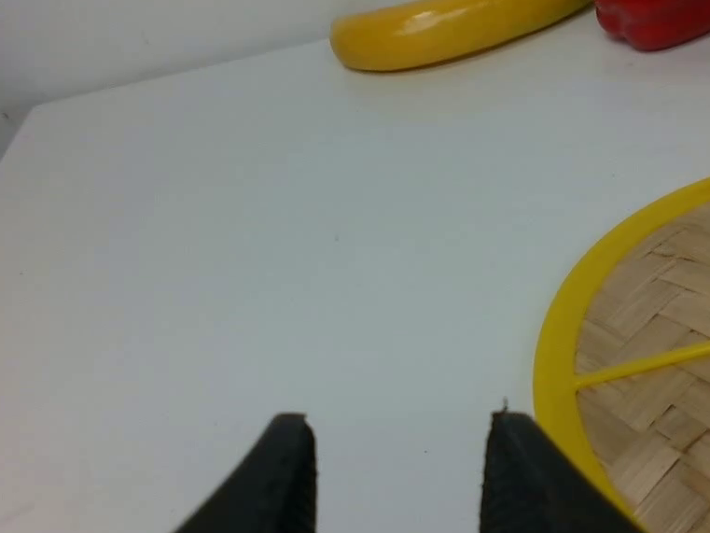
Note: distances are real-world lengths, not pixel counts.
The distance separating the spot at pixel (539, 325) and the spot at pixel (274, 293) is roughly 11.9 centimeters.
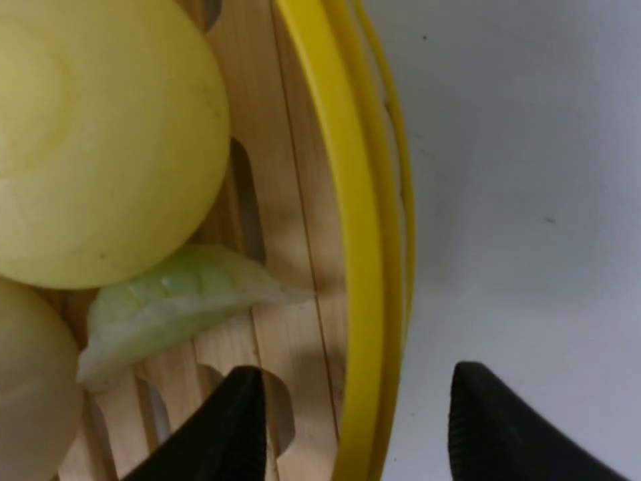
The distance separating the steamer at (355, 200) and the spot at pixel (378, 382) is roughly 2.4 centimeters.
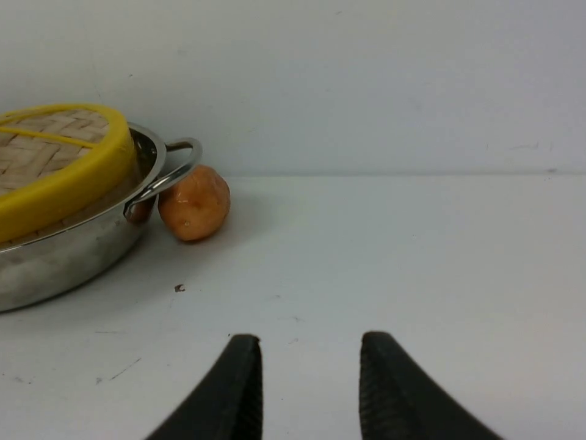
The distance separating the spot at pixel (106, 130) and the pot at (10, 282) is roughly 14.0 centimeters.
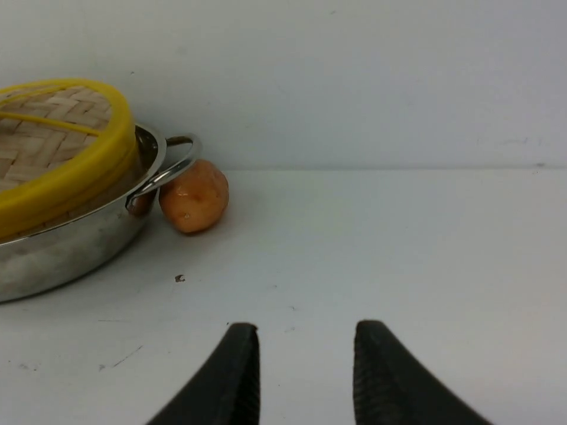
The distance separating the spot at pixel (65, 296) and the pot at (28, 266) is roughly 4.7 centimeters.
